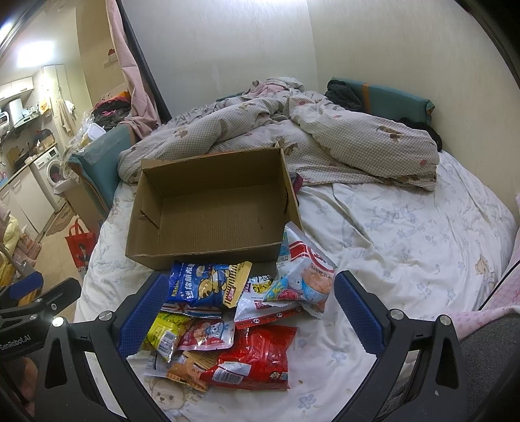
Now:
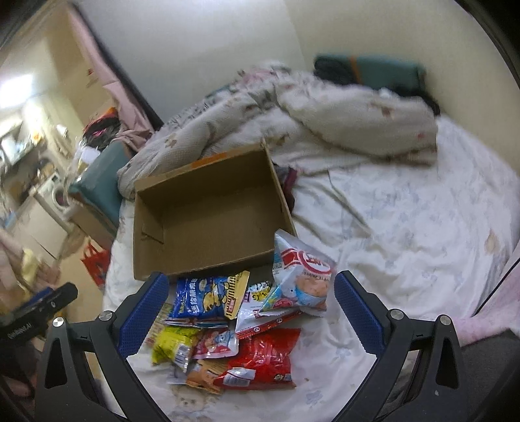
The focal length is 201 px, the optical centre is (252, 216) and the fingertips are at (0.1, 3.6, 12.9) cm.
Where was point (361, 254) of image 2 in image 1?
[360, 262]
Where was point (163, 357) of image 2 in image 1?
[145, 345]
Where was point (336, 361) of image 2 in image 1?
[332, 364]
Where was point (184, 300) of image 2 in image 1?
[178, 283]
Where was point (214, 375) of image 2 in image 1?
[201, 369]
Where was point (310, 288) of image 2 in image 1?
[315, 283]
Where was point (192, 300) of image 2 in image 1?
[187, 285]
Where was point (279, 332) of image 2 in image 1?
[275, 329]
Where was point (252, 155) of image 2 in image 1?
[266, 152]
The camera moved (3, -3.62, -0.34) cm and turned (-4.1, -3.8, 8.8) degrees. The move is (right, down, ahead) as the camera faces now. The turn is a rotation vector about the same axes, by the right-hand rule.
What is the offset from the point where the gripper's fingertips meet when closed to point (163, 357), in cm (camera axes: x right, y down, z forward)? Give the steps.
Same point in image 1: (145, 345)
Lens distortion: too large to triangulate
Estimated depth ≈ 22.4 cm
Right of the camera ≈ -13.3 cm
Down from the camera ≈ 21.4 cm
Offset = (right, down, depth) - fingertips = (-13.3, 21.4, 22.4) - (0.1, 3.6, 12.9) = (-13.4, 17.8, 9.5) cm
Between the fingers? no
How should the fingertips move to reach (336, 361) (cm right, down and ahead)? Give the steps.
Same point in image 1: (332, 364)
Lens distortion: too large to triangulate
Estimated depth ≈ 19.8 cm
Right of the camera ≈ 11.3 cm
Down from the camera ≈ 19.5 cm
Offset = (right, down, depth) - fingertips = (11.3, 19.5, 19.8) - (0.1, 3.6, 12.9) = (11.2, 15.9, 6.9) cm
Between the fingers? no
